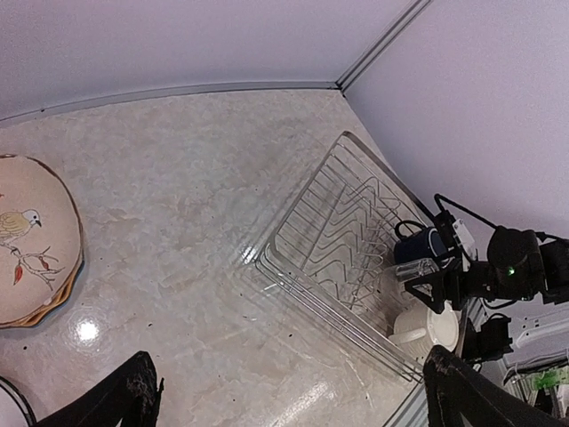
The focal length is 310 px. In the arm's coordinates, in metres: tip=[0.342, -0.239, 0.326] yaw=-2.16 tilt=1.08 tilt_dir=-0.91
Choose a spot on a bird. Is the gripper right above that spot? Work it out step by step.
Bird: pixel (16, 224)
Spot straight below the gripper: (159, 374)
Offset right in the image: about -0.203 m
Offset up in the image: about 0.126 m
Image right, in the arm's axes = (cos(yaw), sin(yaw)) = (cos(-2.16), sin(-2.16)) = (-0.556, -0.831)
Image up, in the arm's axes = (-sin(yaw), cos(yaw)) = (0.831, -0.556)
Move = offset right * image right + offset up * image up = -0.203 * (-0.556, -0.831) + 0.126 * (0.831, -0.556) = (0.218, 0.099) m
New position = tip + move = (0.342, -0.239) + (0.218, 0.099) = (0.560, -0.140) m
Length of the move = sqrt(0.218^2 + 0.099^2) = 0.239 m
Lined up (within 0.02 m)? 0.239 >= 0.02, so no
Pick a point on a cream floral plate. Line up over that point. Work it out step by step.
Cream floral plate: pixel (40, 222)
Spot straight below the gripper: (159, 374)
Offset right in the image: about -0.174 m
Offset up in the image: about 0.138 m
Image right, in the arm's axes = (cos(yaw), sin(yaw)) = (cos(-2.16), sin(-2.16)) = (-0.556, -0.831)
Image up, in the arm's axes = (-sin(yaw), cos(yaw)) = (0.831, -0.556)
Move = offset right * image right + offset up * image up = -0.174 * (-0.556, -0.831) + 0.138 * (0.831, -0.556) = (0.211, 0.068) m
New position = tip + move = (0.342, -0.239) + (0.211, 0.068) = (0.553, -0.171) m
Length of the move = sqrt(0.211^2 + 0.068^2) = 0.222 m
Lined up before the move (within 0.02 m)? 0.222 >= 0.02, so no
